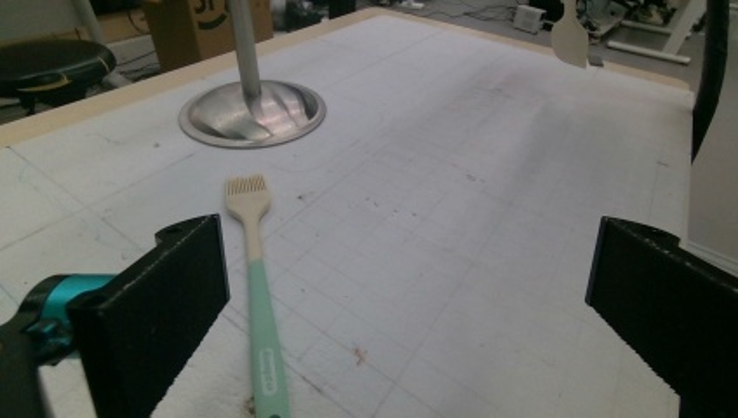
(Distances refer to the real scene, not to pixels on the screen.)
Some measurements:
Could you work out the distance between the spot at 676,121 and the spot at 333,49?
44.8 centimeters
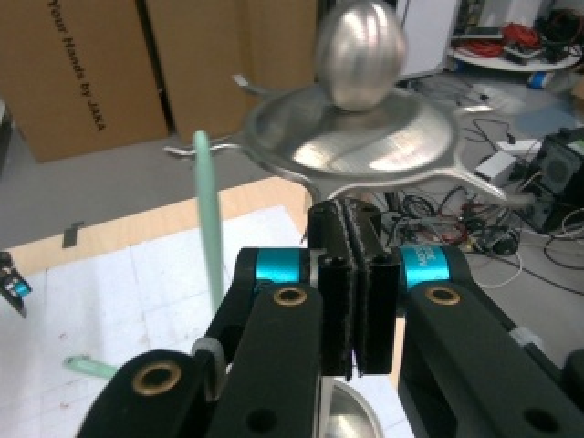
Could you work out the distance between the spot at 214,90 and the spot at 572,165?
147.8 centimeters
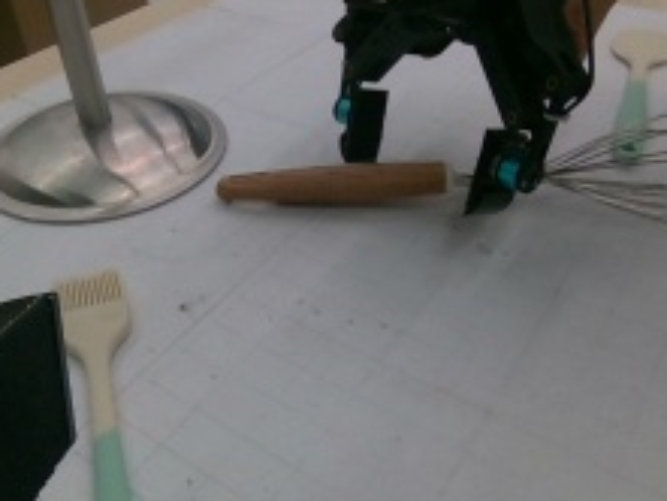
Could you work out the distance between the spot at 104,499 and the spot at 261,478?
5.3 centimeters
